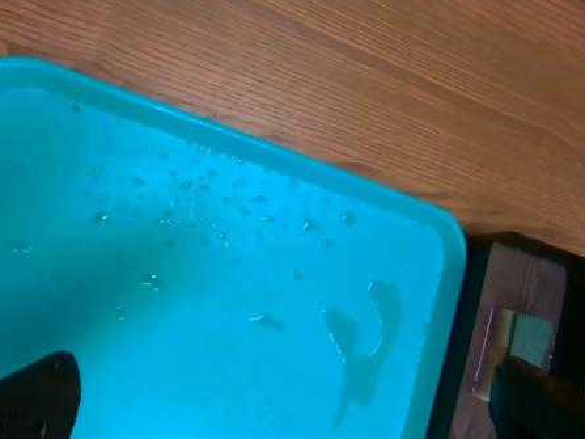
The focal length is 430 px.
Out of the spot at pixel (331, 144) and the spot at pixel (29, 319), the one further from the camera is the spot at pixel (331, 144).
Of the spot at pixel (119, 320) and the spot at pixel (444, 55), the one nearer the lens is the spot at pixel (119, 320).
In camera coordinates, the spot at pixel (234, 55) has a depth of 12.3 inches.
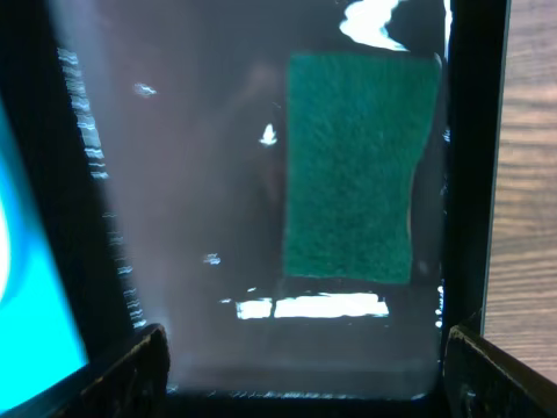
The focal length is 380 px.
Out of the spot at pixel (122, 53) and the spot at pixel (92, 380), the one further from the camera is the spot at pixel (122, 53).
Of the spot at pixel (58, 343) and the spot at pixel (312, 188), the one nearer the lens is the spot at pixel (312, 188).
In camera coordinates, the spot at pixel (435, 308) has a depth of 7.5 inches.
